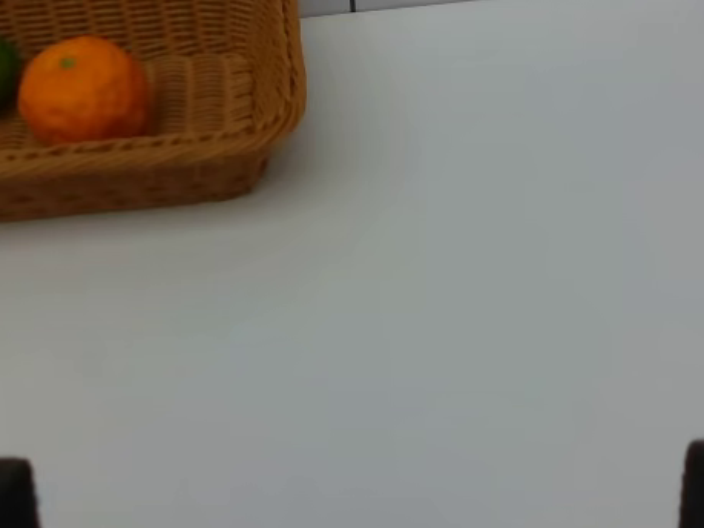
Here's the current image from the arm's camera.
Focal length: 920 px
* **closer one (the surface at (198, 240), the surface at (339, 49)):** surface at (198, 240)
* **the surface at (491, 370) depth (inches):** 17.5
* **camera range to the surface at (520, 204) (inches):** 20.4
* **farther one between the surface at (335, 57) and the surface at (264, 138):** surface at (335, 57)
